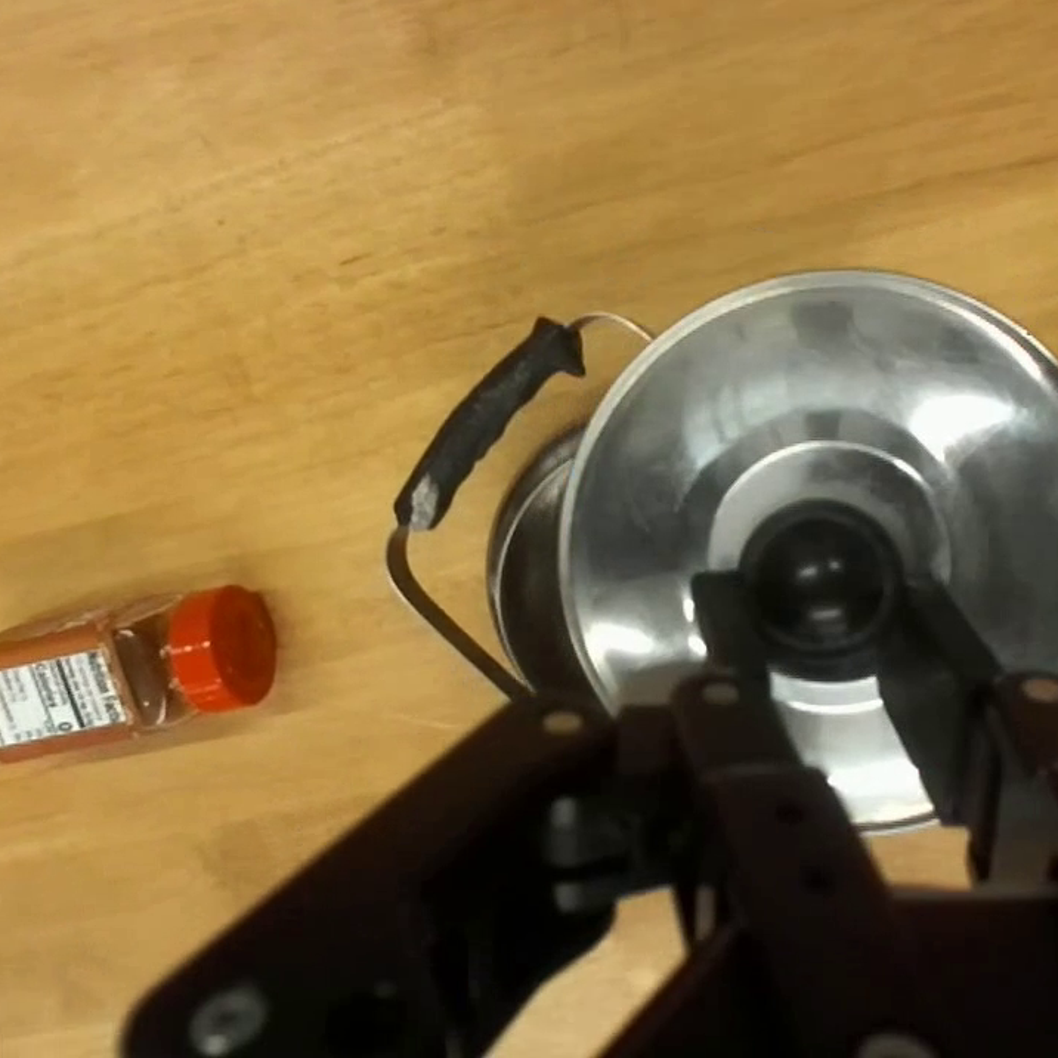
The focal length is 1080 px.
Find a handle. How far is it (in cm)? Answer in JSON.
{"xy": [545, 358], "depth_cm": 30.5}
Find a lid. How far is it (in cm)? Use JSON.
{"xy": [847, 387], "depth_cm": 17.4}
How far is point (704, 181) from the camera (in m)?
0.351
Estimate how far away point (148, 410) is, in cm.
38.8
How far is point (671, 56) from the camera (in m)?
0.343
